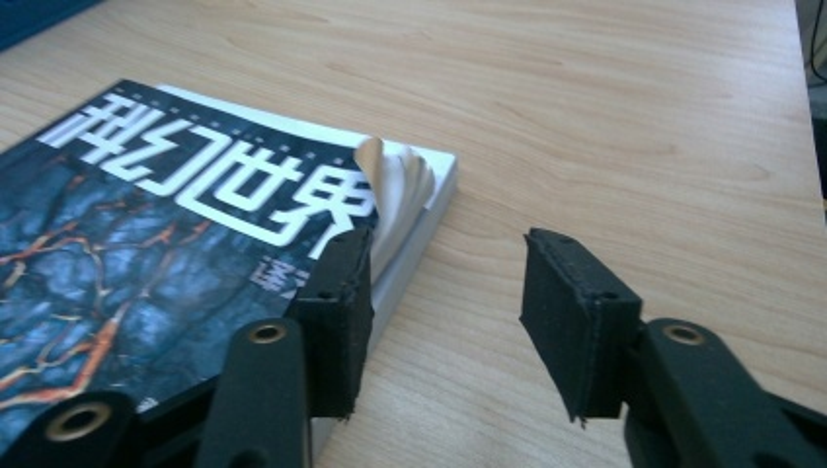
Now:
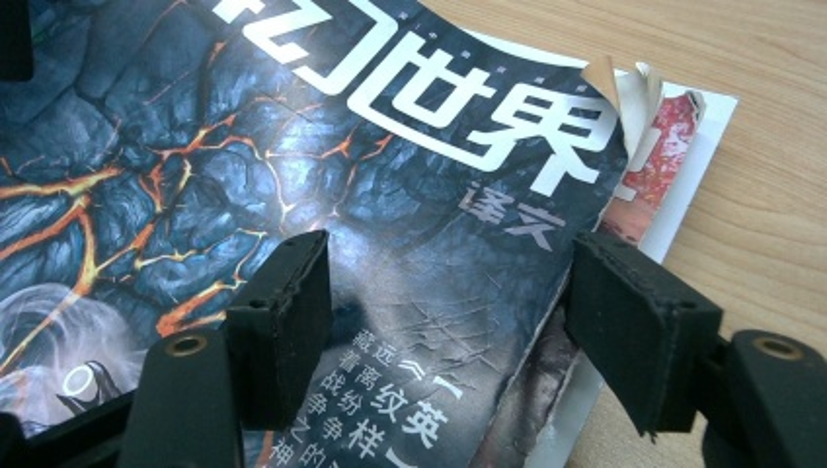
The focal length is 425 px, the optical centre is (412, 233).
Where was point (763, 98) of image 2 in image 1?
[495, 150]
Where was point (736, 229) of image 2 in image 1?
[465, 255]
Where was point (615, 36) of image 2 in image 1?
[393, 106]
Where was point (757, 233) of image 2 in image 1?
[479, 256]
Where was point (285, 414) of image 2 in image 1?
on the gripper
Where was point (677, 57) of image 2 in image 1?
[438, 121]
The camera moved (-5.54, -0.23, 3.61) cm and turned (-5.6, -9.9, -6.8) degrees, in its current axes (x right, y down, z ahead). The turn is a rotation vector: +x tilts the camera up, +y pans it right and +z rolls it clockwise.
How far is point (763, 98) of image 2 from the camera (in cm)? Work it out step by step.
Match in image 1: (495, 150)
Lens distortion: small
Corrected for the turn = (495, 150) rotated by (5.6, 9.9, 6.8) degrees = (590, 116)
Disparity in x = 590 - 763 = -173 px
Pixels from centre = 590 - 412 = 178 px
Depth = (focal length * move right - pixels from centre * move ahead) / disparity = (425 * (-5.54) - 178 * 3.61) / (-173) = (-2354.5 - 642.58) / (-173) = -2997.08 / (-173) = 17.3 cm
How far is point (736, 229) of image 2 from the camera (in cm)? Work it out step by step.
Match in image 1: (465, 255)
Lens distortion: small
Corrected for the turn = (465, 255) rotated by (5.6, 9.9, 6.8) degrees = (541, 224)
Disparity in x = 541 - 736 = -195 px
Pixels from centre = 541 - 412 = 129 px
Depth = (focal length * move right - pixels from centre * move ahead) / disparity = (425 * (-5.54) - 129 * 3.61) / (-195) = (-2354.5 - 465.69) / (-195) = -2820.19 / (-195) = 14.5 cm
